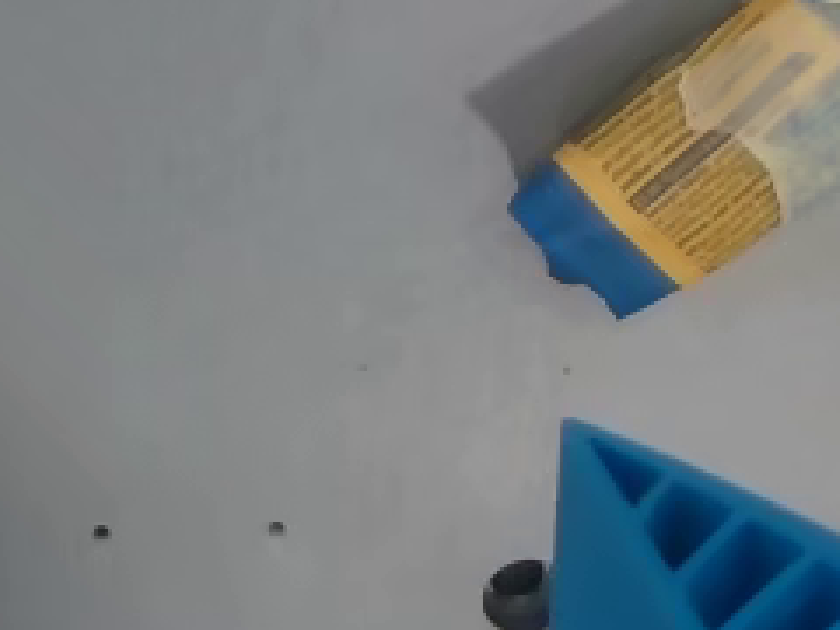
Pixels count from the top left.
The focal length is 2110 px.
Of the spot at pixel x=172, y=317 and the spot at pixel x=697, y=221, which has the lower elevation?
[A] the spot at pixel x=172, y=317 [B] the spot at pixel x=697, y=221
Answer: A
